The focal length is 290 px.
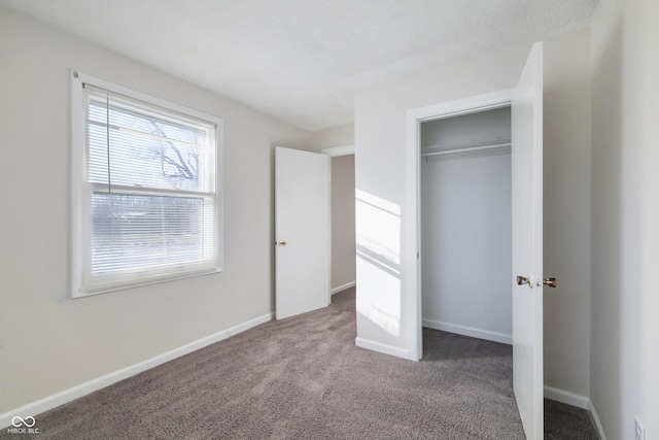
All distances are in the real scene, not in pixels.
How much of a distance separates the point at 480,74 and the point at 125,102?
2.79 m

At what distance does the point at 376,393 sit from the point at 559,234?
166 cm

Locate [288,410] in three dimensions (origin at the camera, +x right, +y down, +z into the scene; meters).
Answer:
(-0.26, 1.23, 1.89)

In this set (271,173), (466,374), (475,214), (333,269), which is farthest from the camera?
(333,269)

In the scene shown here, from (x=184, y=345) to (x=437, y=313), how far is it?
2624 millimetres

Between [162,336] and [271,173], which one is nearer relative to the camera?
[162,336]

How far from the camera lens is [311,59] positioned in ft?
7.62

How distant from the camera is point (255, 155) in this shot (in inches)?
135

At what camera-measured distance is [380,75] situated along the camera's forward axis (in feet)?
8.46

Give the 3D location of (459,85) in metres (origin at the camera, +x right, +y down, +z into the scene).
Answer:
(1.05, -1.08, 2.35)

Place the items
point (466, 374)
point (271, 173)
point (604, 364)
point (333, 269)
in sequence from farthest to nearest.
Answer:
point (333, 269)
point (271, 173)
point (466, 374)
point (604, 364)

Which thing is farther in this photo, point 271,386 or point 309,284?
point 309,284

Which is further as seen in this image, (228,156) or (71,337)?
(228,156)

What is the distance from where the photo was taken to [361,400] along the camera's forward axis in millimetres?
1986

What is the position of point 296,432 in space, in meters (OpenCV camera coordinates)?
(-0.19, 1.23, 1.70)

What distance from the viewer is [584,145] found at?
1896 mm

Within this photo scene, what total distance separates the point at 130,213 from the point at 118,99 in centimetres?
89

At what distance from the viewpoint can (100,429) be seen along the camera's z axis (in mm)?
1740

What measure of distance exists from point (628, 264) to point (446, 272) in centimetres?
198

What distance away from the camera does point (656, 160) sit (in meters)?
1.06

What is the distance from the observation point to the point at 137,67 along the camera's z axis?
2.38 m

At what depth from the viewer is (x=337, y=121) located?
3842mm

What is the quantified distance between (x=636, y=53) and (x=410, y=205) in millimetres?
1539
